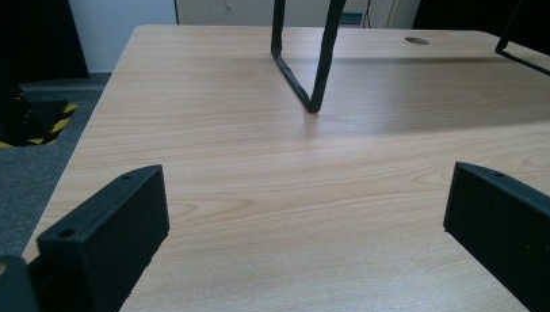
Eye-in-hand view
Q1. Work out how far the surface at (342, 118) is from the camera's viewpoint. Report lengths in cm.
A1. 34.9 centimeters

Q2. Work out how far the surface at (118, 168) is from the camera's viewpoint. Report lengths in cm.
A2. 24.5 centimeters

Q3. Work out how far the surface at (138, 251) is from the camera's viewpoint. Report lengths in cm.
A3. 7.6 centimeters

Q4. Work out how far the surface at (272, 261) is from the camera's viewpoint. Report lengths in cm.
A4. 18.7 centimeters

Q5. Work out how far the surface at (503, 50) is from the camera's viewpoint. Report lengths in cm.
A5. 67.0 centimeters

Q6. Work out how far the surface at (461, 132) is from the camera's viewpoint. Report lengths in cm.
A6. 34.7 centimeters

